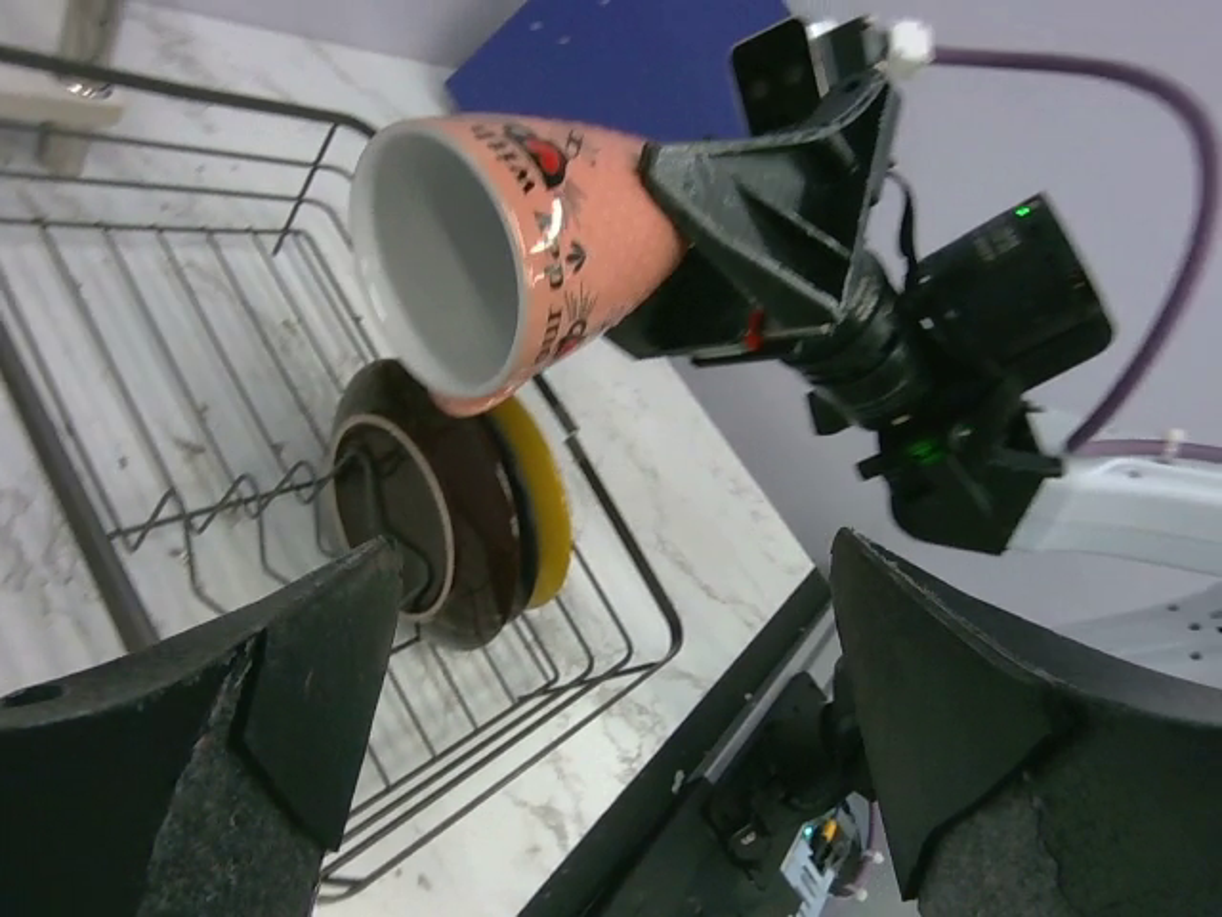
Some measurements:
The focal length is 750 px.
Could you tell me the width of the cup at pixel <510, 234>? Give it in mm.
approximately 79 mm
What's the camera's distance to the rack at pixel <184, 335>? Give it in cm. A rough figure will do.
approximately 45 cm
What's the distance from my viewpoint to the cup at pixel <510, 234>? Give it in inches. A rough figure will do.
approximately 6 in
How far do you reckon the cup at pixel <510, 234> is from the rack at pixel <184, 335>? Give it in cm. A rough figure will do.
approximately 38 cm
